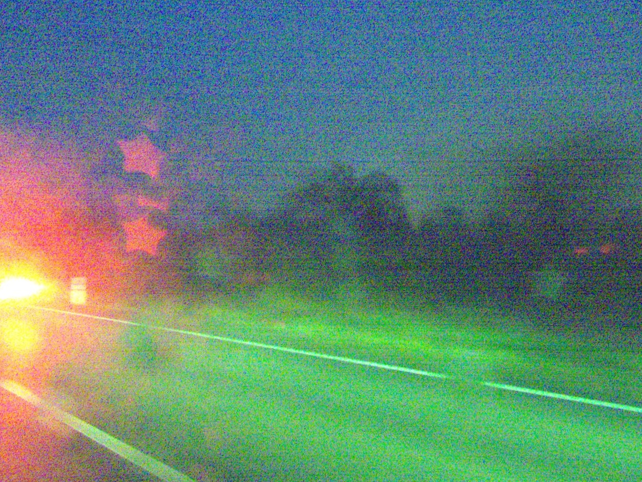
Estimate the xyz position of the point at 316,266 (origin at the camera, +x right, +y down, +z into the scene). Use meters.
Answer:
(-0.08, 0.69, 13.97)

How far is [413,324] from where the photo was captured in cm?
1090

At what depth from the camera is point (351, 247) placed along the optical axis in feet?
41.9

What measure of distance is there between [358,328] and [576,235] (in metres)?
5.10

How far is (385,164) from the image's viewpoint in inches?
499

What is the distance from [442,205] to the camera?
12062mm

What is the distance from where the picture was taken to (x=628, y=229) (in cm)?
810

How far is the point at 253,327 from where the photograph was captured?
38.2 feet

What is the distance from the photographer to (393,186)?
40.4 feet

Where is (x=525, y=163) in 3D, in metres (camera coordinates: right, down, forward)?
(4.09, -1.52, 9.90)

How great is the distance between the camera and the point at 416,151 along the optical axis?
40.0 feet

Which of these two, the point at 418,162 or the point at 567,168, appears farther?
the point at 418,162

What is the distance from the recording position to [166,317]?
14.6m

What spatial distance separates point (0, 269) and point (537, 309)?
42.3ft

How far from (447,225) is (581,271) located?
3.68 meters

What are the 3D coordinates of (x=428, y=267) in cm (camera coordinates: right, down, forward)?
(252, 60, 1170)

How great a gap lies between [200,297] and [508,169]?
37.9 feet

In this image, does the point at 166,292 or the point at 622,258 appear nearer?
the point at 622,258

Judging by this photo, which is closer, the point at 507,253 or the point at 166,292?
the point at 507,253

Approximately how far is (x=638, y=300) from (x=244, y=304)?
10.8 metres

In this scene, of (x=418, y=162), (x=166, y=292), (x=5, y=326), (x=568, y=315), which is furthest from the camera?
(x=166, y=292)

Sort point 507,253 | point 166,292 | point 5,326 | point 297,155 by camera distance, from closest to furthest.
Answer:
1. point 507,253
2. point 5,326
3. point 297,155
4. point 166,292

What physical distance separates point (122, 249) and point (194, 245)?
557cm
